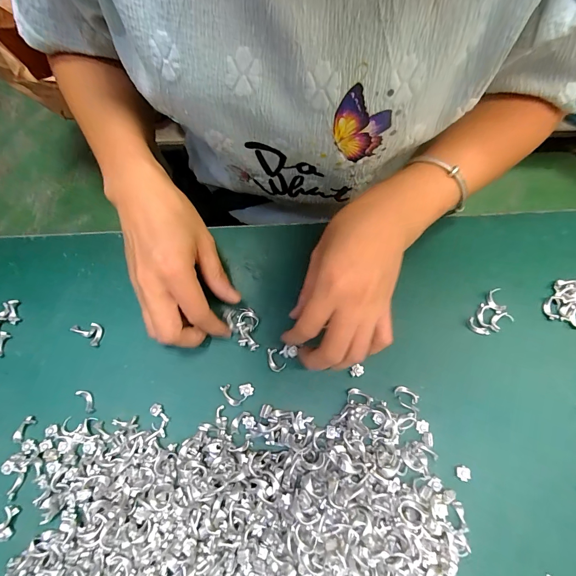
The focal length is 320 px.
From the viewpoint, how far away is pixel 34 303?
28.5cm

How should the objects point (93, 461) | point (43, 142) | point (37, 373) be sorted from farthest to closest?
point (43, 142)
point (37, 373)
point (93, 461)

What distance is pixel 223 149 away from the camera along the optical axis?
0.24 metres

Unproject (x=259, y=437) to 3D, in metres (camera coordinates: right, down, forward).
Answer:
(-0.021, 0.114, 0.247)

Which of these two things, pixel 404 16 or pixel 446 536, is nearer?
pixel 404 16

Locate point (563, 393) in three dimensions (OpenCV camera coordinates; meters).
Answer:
(0.217, 0.083, 0.255)

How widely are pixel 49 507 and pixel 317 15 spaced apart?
0.36m

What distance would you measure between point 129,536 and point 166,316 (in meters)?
0.16

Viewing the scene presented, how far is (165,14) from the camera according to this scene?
17.7 cm

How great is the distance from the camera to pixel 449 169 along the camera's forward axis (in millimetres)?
250

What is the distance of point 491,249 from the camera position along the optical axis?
0.29m

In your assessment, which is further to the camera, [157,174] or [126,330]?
[126,330]

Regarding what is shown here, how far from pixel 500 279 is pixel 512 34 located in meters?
0.18

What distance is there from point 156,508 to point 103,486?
45 millimetres

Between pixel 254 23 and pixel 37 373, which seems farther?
pixel 37 373

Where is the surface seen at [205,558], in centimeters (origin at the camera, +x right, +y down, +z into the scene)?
(-5.5, 18.3, 21.9)

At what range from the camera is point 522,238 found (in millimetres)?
285

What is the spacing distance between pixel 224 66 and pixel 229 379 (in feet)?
0.71

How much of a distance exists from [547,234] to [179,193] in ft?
1.03

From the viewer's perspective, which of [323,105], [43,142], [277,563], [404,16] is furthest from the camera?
[43,142]

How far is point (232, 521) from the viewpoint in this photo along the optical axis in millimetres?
228

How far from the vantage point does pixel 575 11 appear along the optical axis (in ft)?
0.56

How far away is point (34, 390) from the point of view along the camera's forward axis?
0.871 ft
